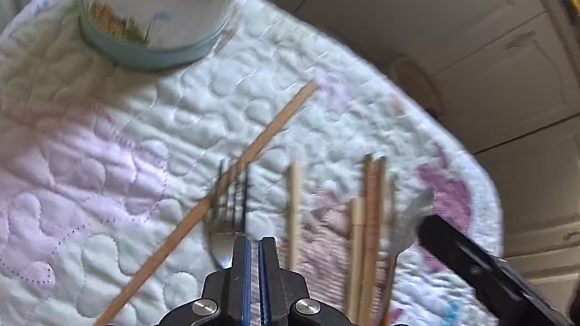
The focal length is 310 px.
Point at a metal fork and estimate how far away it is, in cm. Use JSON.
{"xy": [226, 222], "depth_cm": 18.2}
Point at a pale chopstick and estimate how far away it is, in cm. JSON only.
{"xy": [299, 99], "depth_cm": 22.8}
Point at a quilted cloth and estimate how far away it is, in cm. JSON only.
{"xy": [63, 163], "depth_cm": 15.0}
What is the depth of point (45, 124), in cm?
15.0
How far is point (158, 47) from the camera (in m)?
0.17
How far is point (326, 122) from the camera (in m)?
0.23
